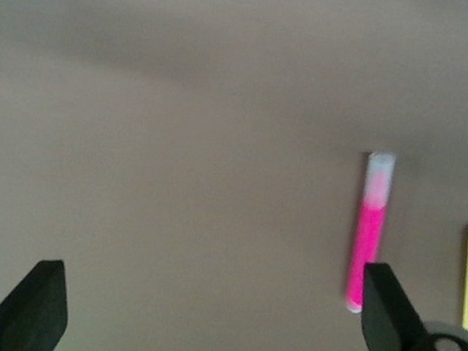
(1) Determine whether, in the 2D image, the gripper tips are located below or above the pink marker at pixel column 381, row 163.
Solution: below
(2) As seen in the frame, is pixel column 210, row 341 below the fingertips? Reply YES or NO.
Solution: YES
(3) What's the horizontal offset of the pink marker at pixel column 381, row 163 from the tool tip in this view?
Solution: 3.8 in right
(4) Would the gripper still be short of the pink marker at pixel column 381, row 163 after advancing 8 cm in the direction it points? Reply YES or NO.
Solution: YES
